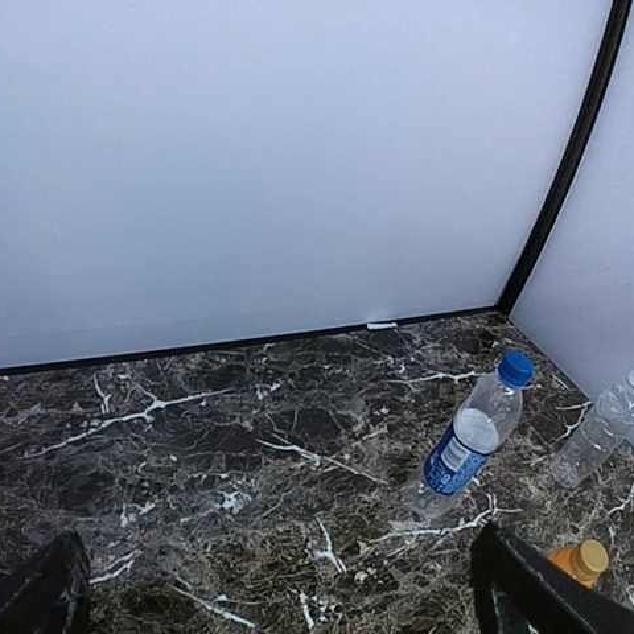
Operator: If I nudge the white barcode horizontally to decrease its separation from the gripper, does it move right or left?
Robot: left
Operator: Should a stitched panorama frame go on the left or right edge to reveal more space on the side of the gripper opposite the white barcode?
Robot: left
